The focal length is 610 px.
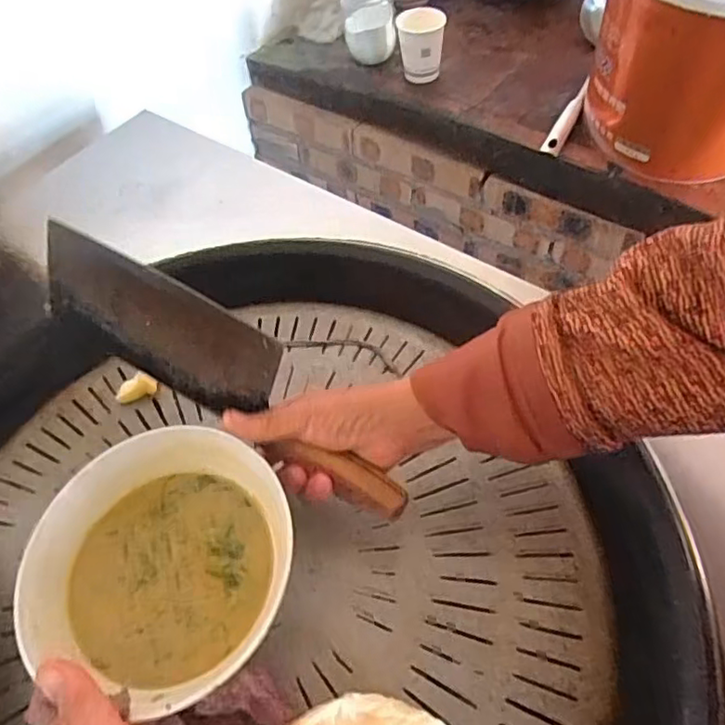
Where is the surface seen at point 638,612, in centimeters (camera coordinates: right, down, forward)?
(20.2, 18.0, 46.2)

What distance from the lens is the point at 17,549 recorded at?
511 mm

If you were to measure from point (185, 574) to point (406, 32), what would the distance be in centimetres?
77.1

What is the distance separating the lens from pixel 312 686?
0.434 meters

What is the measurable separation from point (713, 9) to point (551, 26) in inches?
17.25

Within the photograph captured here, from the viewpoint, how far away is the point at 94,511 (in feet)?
1.451

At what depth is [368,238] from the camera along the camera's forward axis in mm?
618

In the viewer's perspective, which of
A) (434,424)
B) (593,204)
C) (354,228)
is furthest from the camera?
(593,204)

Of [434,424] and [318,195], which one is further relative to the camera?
[318,195]

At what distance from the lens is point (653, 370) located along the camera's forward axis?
349 millimetres

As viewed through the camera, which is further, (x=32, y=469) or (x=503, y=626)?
(x=32, y=469)

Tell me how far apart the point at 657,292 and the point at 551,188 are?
0.513 m

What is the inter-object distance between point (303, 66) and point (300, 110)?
70 mm

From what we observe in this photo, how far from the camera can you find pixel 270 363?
1.364ft

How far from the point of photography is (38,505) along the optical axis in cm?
53.0

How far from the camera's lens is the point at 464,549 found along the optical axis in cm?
47.4

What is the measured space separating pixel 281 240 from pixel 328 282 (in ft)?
0.231

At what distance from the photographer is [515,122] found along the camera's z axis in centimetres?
82.3

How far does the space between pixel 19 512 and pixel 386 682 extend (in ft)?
1.085

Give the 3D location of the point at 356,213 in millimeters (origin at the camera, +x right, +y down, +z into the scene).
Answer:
(-7, -159, 635)

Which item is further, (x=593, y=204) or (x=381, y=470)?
(x=593, y=204)

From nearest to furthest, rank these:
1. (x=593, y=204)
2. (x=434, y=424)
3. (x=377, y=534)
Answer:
1. (x=434, y=424)
2. (x=377, y=534)
3. (x=593, y=204)

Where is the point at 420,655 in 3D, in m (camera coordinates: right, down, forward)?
(0.040, 0.199, 0.437)
